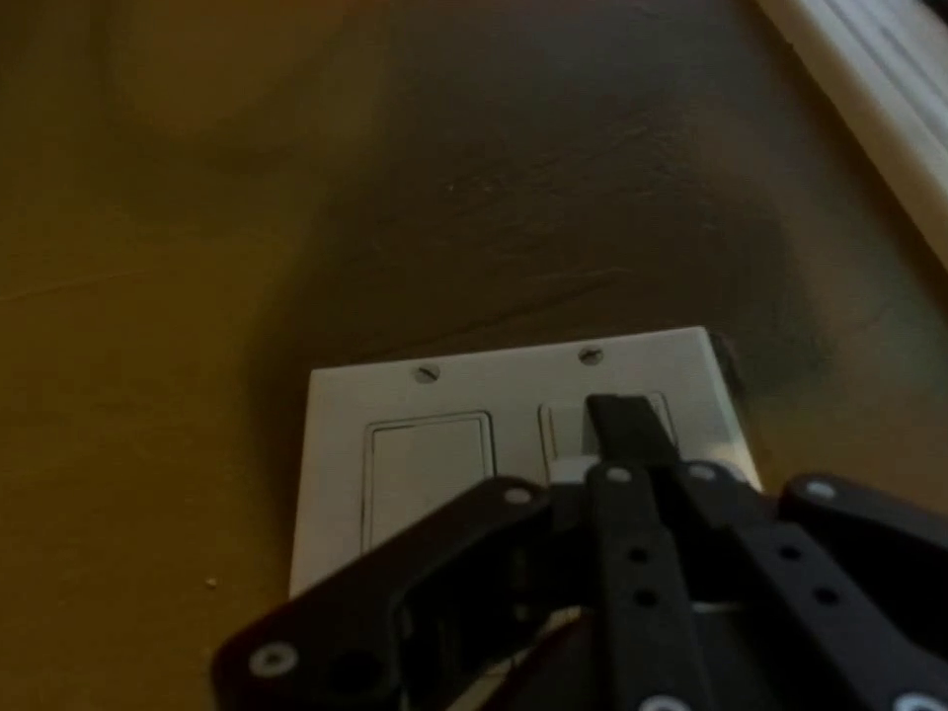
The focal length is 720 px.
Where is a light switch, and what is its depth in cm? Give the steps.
Pixel: (430, 460)
Edge pixels: (366, 486), (493, 472)
Apparent size = sqrt((493 - 366)^2 + (486 - 472)^2) = 128 px
Physical size: about 3.2 cm
Distance = focal length * physical size / apparent size = 720 * 3.2 / 128 = 18.0 cm
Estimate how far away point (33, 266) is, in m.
0.261
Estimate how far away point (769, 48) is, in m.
0.302
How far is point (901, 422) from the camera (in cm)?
18.6
